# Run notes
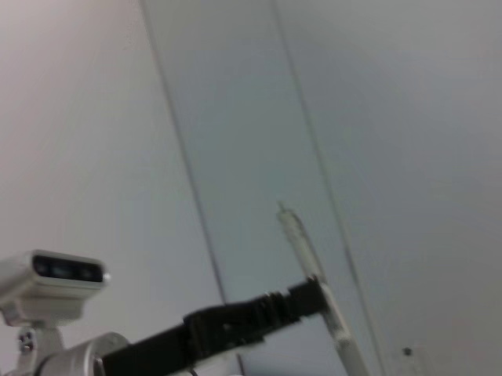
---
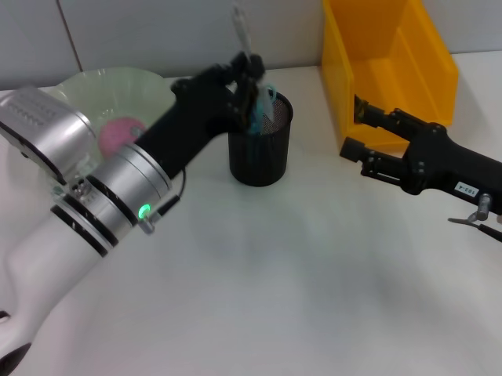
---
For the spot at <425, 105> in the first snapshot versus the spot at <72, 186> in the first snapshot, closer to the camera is the spot at <425, 105> in the first snapshot.
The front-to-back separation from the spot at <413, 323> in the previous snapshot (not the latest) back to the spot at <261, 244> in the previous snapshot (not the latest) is 22.0 cm.
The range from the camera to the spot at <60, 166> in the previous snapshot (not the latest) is 82.0 cm.
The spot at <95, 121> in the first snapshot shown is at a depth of 86.9 cm.
